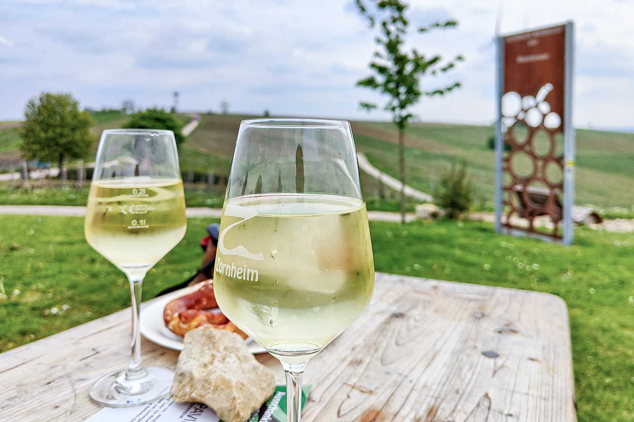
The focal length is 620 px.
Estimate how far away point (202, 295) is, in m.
0.637
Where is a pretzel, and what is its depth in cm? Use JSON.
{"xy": [196, 312], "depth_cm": 59.4}
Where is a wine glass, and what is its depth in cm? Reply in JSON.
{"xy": [294, 240], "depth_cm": 36.9}
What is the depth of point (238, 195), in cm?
38.6
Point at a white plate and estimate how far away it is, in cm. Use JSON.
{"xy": [162, 332], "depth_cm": 60.1}
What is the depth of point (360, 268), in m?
0.386
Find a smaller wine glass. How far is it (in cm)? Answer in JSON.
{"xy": [136, 238], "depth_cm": 52.8}
